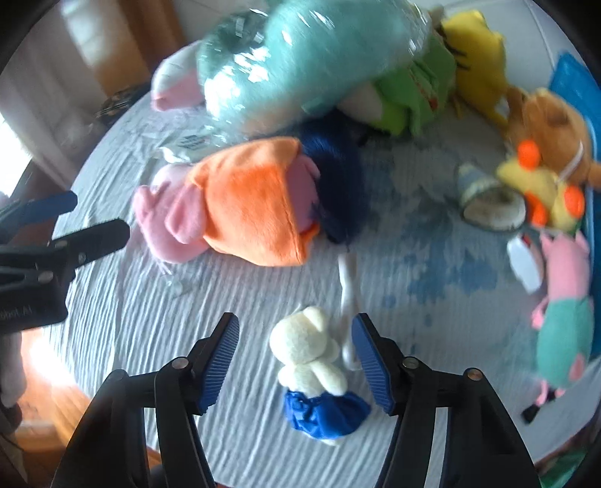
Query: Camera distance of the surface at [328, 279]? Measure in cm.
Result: About 20.7 cm.
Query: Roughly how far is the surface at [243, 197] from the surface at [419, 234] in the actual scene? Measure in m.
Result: Straight line: 0.177 m.
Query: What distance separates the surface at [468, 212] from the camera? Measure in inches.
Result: 8.3 in or so.
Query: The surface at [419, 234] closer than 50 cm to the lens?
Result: Yes
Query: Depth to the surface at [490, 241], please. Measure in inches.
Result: Somewhere near 8.0 in.
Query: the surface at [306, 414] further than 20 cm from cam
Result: No
